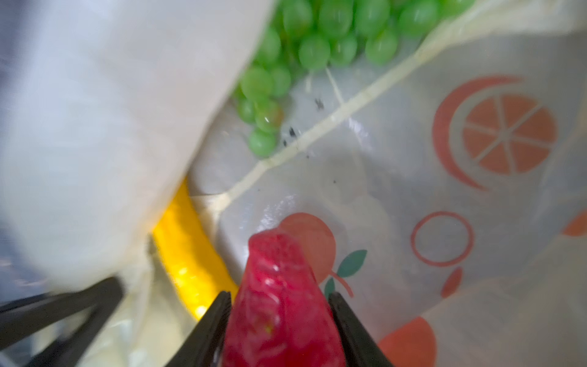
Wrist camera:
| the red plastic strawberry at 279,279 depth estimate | 7 cm |
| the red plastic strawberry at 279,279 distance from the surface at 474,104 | 15 cm |
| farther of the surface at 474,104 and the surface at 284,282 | The surface at 474,104 |
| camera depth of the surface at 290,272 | 7 cm |
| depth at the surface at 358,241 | 14 cm |
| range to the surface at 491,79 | 13 cm |
